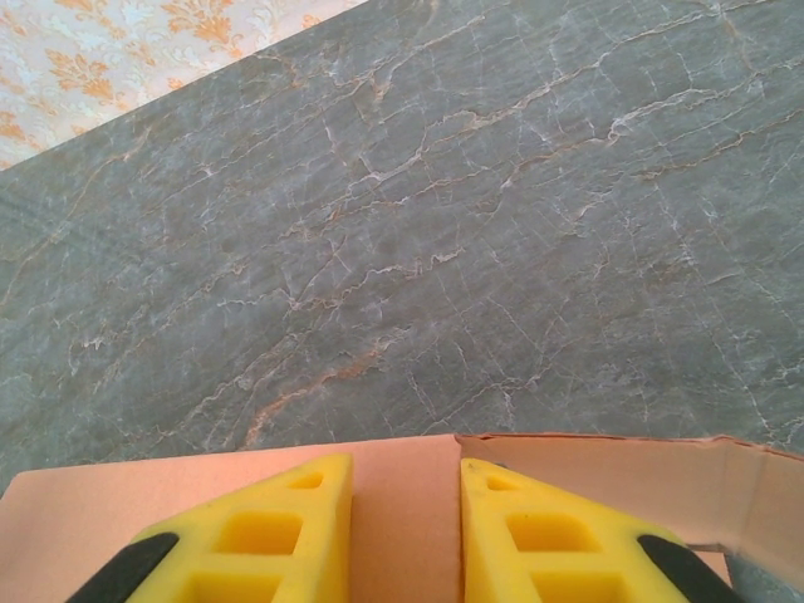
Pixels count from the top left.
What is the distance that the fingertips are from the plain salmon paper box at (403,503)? 0.6 centimeters.
